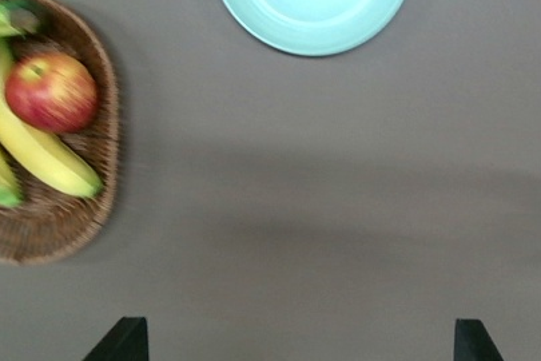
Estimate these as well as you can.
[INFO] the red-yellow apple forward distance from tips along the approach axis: 310 mm
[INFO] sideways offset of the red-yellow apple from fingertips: left: 248 mm
